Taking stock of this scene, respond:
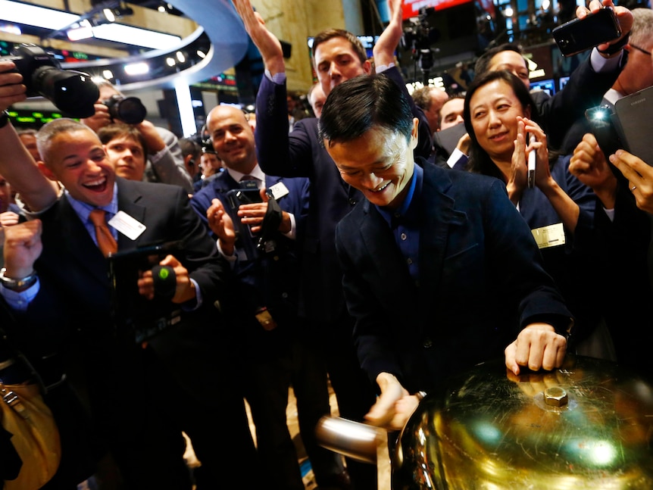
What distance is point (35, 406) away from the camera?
151 centimetres

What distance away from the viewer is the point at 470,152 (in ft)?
5.84

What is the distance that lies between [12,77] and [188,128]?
231 inches

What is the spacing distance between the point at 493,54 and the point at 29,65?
2.15 metres

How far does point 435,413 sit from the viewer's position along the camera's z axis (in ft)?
2.23

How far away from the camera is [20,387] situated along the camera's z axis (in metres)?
1.47

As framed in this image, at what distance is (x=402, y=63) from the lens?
264 inches

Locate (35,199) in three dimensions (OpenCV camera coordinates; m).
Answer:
(-1.13, -0.18, 1.73)

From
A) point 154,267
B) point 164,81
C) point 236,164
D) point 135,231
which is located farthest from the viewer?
point 164,81

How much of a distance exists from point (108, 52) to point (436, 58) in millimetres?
5644

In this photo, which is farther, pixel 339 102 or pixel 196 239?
pixel 196 239

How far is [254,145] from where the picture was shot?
8.20ft

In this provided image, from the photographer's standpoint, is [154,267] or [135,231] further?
[135,231]

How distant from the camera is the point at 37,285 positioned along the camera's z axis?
1.57 meters

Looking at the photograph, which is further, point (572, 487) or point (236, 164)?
point (236, 164)

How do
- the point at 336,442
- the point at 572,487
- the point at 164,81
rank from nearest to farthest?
the point at 572,487 → the point at 336,442 → the point at 164,81

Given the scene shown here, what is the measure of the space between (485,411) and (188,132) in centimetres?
707

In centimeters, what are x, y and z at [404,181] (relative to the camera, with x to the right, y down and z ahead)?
(20, -16, 112)

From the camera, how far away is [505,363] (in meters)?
0.80

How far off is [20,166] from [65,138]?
0.20 meters

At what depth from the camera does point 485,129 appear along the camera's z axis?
164 cm

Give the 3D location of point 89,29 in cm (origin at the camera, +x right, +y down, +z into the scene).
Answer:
(-279, -254, 523)

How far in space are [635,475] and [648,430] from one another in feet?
0.26
